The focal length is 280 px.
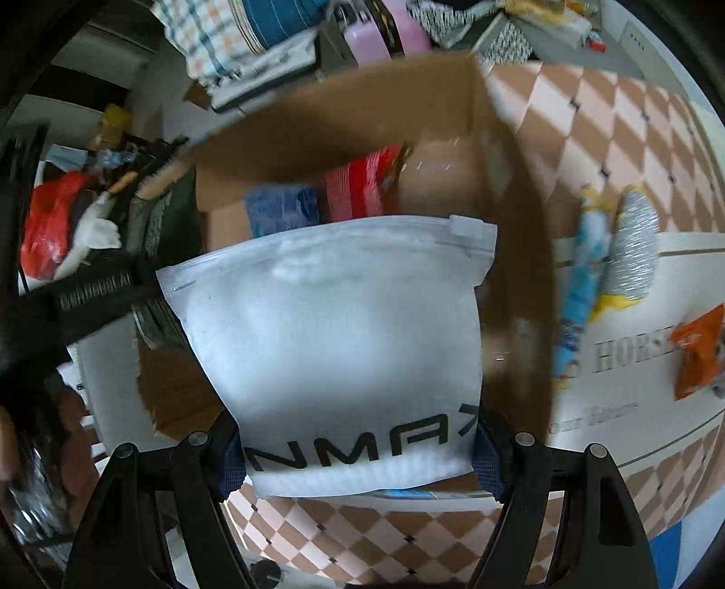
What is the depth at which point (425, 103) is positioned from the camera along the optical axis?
0.553 ft

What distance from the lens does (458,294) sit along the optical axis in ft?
0.269

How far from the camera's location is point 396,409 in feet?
0.277

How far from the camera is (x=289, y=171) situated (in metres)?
0.254

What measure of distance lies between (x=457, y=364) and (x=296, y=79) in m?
0.994

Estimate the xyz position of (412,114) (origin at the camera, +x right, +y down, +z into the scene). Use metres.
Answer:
(0.042, -0.156, 0.183)

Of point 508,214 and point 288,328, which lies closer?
point 288,328

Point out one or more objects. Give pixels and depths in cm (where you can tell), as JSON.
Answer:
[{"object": "orange sachet", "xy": [698, 357]}, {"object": "checked tablecloth", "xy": [602, 135]}, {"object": "white zip-top pouch", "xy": [335, 344], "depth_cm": 8.1}]

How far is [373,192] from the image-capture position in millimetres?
203

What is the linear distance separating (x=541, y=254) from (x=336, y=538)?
41.7cm

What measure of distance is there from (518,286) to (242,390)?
177 mm

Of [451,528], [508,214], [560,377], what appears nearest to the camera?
[508,214]

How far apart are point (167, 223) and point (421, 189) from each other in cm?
20.5

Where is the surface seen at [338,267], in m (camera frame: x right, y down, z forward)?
(-0.006, -0.011, 0.077)

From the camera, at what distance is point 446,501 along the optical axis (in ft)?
0.804

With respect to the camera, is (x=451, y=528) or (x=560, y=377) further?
(x=451, y=528)

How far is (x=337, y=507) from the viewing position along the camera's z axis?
0.290m

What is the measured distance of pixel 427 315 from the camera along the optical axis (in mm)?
82
